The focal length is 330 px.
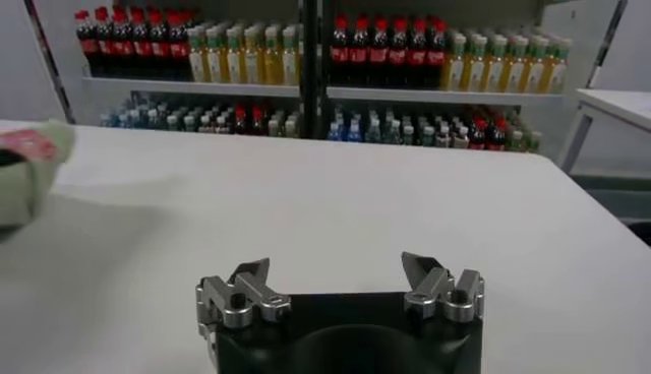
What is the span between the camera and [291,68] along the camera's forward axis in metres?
1.28

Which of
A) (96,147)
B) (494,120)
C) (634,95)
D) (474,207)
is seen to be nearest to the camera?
(474,207)

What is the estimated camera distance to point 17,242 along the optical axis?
0.36m

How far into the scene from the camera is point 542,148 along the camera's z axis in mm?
1402

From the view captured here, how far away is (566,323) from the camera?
0.29m

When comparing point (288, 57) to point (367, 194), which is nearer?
point (367, 194)

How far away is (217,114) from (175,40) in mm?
340

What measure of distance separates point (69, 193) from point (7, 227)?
79mm

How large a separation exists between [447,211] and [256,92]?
1050mm

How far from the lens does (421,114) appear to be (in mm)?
1522

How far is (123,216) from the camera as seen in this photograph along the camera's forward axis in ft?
1.34

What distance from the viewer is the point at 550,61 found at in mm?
1212

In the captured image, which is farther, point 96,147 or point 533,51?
point 533,51

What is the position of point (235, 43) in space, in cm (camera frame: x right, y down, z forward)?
(-35.5, -55.1, 125.8)

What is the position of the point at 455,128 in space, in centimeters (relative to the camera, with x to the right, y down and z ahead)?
(53.0, -25.2, 139.7)

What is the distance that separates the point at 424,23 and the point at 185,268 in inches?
49.23

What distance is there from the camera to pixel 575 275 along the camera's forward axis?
1.140 ft
